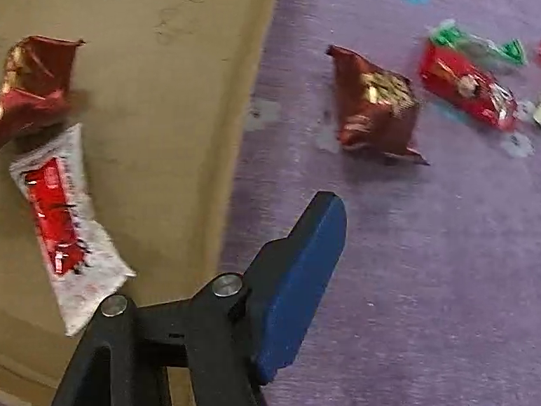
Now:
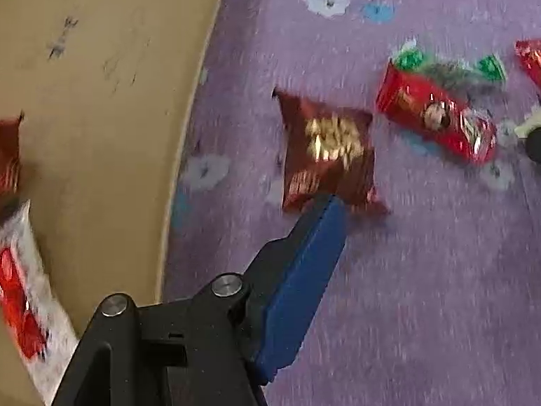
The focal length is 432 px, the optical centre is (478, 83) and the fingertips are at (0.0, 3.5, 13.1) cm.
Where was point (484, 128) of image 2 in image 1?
[507, 102]
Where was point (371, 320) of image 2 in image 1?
[407, 259]
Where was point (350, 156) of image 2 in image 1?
[401, 105]
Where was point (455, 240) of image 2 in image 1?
[480, 196]
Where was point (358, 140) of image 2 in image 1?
[407, 94]
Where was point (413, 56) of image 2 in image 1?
[449, 33]
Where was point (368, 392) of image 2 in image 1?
[402, 326]
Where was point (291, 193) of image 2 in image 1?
[348, 131]
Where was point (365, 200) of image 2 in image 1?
[405, 151]
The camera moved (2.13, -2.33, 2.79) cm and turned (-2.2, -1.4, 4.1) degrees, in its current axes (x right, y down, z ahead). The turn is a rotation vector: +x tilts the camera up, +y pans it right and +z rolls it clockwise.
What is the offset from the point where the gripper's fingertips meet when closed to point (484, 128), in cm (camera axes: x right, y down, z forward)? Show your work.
Same point in image 1: (507, 102)
Lens distortion: small
With the camera's turn undone = (507, 102) rotated by (2.2, 1.4, -4.1) degrees = (518, 83)
Shift in y = 83 − 128 = -45 px
Pixels from centre = 83 − 83 = 0 px
Depth = (focal length × move down − pixels from centre × move ahead) ÷ shift = (432 × (-2.33) − 0 × 2.79) ÷ (-45) = (-1006.56 − 0) ÷ (-45) = -1006.56 ÷ (-45) = 22.4 cm
Right of the camera = (x − centre x) × depth ÷ focal length = (484 − 478) × 22.4 ÷ 432 = 0.3 cm
Down from the camera = (y − centre y) × depth ÷ focal length = (128 − 83) × 22.4 ÷ 432 = 2.3 cm
Offset = (right, down, depth) − fingertips = (0.3, 2.3, 22.4) − (0.0, 3.5, 13.1) = (0.3, -1.2, 9.3) cm
Between the fingers? no
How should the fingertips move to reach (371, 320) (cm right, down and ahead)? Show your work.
Same point in image 1: (407, 259)
Lens distortion: too large to triangulate
Depth by eye ≈ 15.0 cm
Right of the camera ≈ -4.3 cm
Down from the camera ≈ 9.5 cm
Offset = (right, down, depth) − fingertips = (-4.3, 9.5, 15.0) − (0.0, 3.5, 13.1) = (-4.3, 6.0, 1.9) cm
Between the fingers? no
